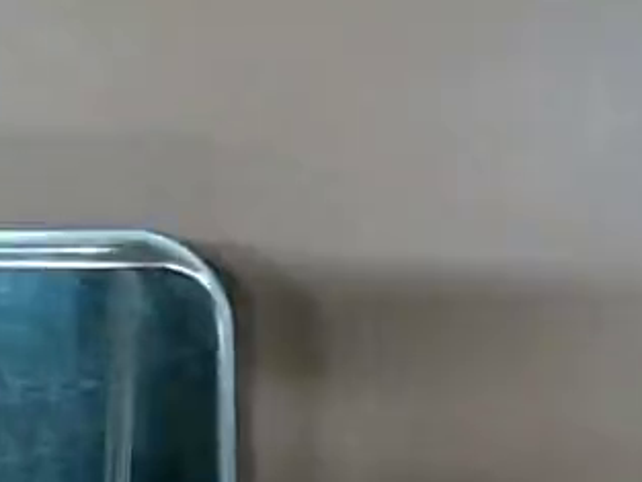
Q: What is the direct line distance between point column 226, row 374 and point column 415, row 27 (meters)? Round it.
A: 0.11 meters
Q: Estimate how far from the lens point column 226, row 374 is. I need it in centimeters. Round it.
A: 24 centimeters
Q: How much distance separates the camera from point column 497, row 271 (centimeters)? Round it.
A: 22 centimeters
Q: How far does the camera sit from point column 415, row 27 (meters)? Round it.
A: 0.22 meters
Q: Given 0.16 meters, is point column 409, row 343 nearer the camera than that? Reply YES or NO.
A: NO
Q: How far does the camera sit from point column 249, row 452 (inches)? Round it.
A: 9 inches
